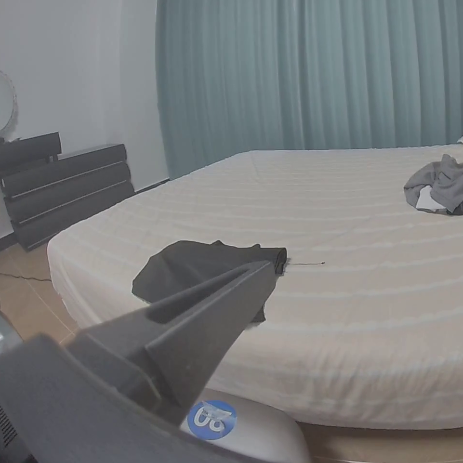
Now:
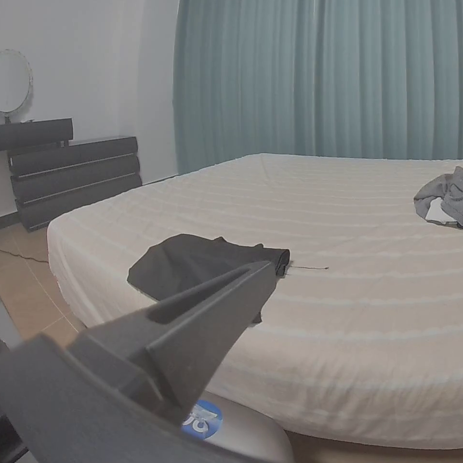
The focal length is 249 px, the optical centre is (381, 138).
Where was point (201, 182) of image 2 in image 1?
[193, 186]
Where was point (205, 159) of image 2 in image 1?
[195, 161]
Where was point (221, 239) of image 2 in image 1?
[218, 243]
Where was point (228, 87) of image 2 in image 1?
[212, 87]
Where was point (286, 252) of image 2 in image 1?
[283, 250]
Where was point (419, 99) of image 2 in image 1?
[405, 87]
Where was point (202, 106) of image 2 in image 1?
[187, 107]
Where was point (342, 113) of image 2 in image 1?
[328, 106]
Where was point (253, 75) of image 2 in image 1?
[236, 73]
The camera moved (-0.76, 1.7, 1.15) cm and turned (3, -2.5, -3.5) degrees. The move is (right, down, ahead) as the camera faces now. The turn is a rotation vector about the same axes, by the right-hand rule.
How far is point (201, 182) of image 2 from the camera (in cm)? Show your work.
In image 1: (193, 186)
Lens distortion: too large to triangulate
Depth ≈ 96.9 cm
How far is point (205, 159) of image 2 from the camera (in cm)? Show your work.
In image 1: (195, 161)
Lens distortion: too large to triangulate
Depth ≈ 216.1 cm
